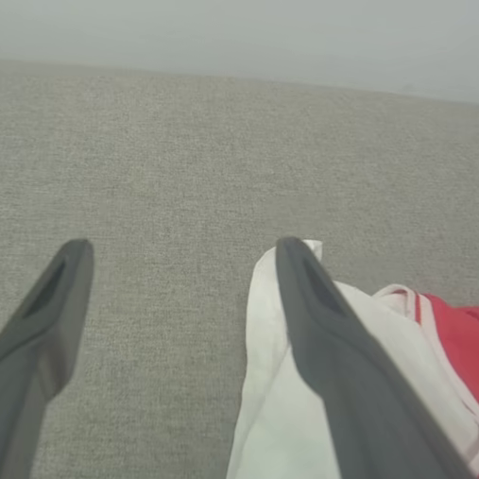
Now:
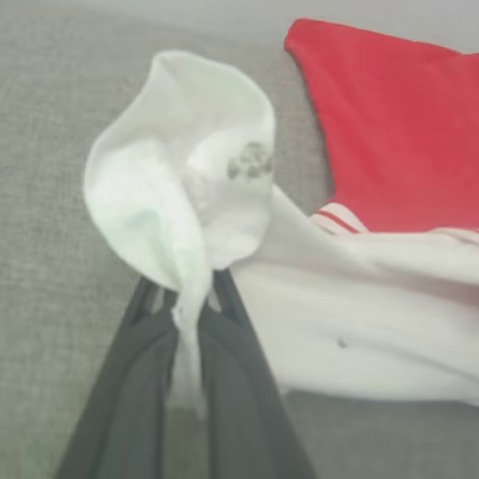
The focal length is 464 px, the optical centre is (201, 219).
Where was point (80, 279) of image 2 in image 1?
[30, 212]
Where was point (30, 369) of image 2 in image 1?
[9, 251]
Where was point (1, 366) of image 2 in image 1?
out of view
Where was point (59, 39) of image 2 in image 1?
[7, 88]
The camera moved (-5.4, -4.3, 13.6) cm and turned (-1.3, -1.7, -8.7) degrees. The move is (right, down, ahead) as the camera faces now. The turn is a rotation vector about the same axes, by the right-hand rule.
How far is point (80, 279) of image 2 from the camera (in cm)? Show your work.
Same point in image 1: (30, 212)
Lens distortion: small
Corrected for the turn = (30, 212) rotated by (1.3, 1.7, 8.7) degrees = (49, 177)
Disparity in y = 177 - 279 = -102 px
Pixels from centre = 177 - 219 = -42 px
Depth = (focal length · move down - pixels from centre · move ahead) / disparity = (464 · (-4.3) - (-42) · 13.6) / (-102) = (-1995.2 - (-571.2)) / (-102) = -1424 / (-102) = 14.0 cm
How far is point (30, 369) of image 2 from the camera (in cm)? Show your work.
Same point in image 1: (9, 251)
Lens distortion: small
Corrected for the turn = (9, 251) rotated by (1.3, 1.7, 8.7) degrees = (23, 212)
Disparity in y = 212 - 369 = -157 px
Pixels from centre = 212 - 219 = -7 px
Depth = (focal length · move down - pixels from centre · move ahead) / disparity = (464 · (-4.3) - (-7) · 13.6) / (-157) = (-1995.2 - (-95.2)) / (-157) = -1900 / (-157) = 12.1 cm
